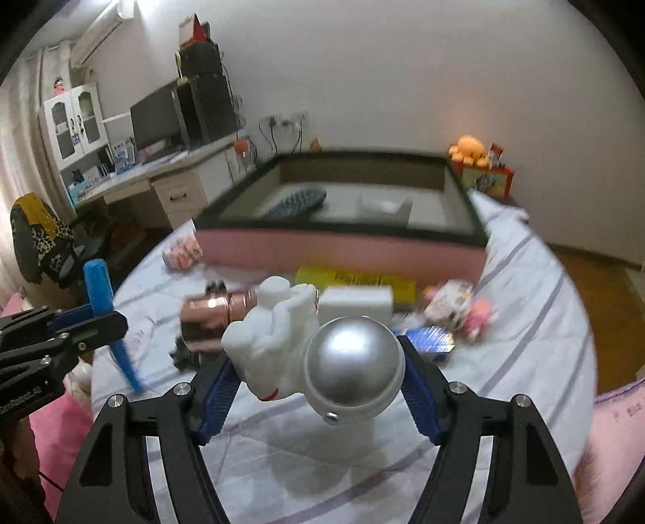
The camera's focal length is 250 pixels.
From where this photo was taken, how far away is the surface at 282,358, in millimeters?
76
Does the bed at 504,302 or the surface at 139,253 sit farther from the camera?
surface at 139,253
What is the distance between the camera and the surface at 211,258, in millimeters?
253
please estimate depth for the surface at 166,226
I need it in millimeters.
1873
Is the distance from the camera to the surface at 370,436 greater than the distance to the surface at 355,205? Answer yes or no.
no
